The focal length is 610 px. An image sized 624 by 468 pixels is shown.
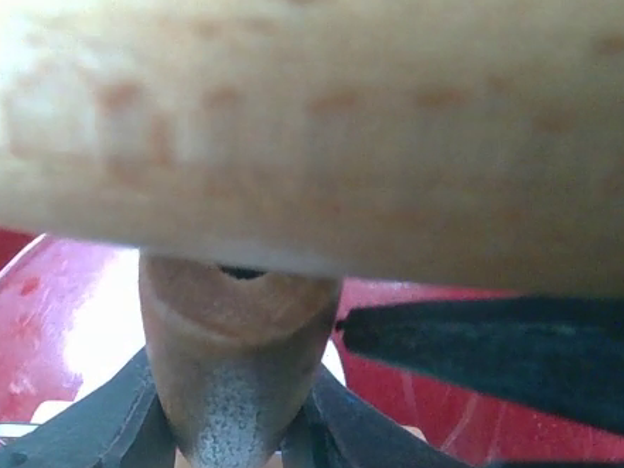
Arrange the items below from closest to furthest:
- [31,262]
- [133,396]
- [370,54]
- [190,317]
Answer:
[370,54]
[190,317]
[133,396]
[31,262]

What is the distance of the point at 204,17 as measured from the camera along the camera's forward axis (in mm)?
38

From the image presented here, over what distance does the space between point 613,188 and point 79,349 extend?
0.560 ft

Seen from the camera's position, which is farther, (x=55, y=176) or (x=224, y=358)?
(x=224, y=358)

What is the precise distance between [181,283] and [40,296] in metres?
0.14

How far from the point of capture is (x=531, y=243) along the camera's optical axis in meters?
0.04

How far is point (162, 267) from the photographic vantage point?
0.211 feet

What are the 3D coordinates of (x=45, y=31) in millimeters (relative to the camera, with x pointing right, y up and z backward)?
(-17, 13, -37)

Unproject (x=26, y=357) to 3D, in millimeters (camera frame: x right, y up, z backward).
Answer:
(-88, -38, -177)

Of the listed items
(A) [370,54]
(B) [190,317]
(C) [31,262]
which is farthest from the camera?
(C) [31,262]

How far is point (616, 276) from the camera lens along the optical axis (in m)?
0.04

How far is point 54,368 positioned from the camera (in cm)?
17.8

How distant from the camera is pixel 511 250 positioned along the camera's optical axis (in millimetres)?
44

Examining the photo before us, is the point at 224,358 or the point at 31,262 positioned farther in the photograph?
the point at 31,262

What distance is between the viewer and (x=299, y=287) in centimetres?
6.5

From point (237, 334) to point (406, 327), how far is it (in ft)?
0.06

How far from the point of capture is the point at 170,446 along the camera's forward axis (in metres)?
0.08

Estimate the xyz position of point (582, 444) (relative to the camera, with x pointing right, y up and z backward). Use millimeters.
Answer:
(86, -68, -202)

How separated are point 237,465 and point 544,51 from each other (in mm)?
82

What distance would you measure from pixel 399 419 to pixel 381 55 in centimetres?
17.2

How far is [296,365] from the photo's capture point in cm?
7.2

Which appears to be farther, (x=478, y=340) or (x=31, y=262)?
(x=31, y=262)
